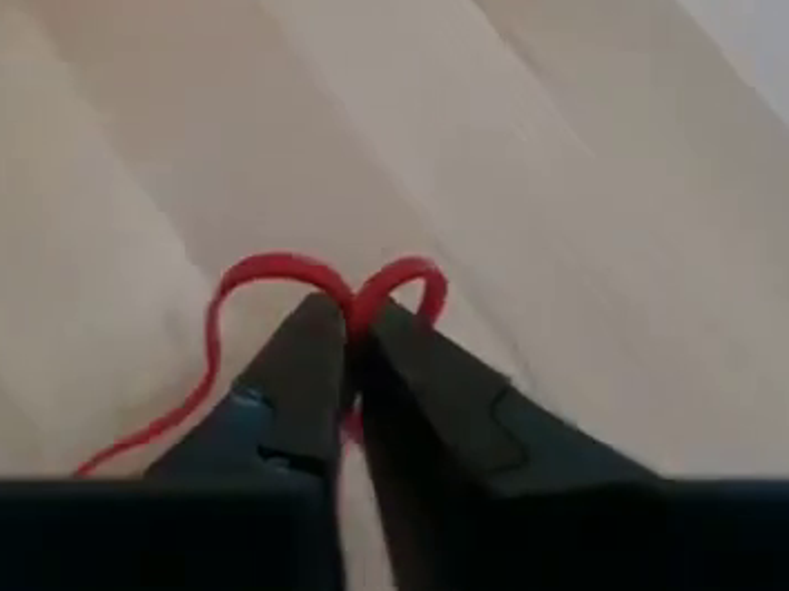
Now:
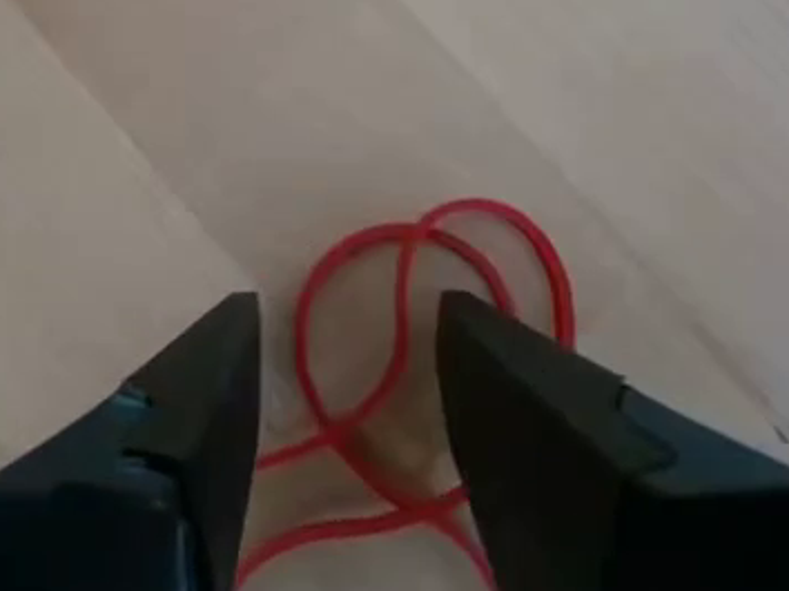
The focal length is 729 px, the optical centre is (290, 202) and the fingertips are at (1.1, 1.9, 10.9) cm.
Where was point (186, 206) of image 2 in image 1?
[153, 201]
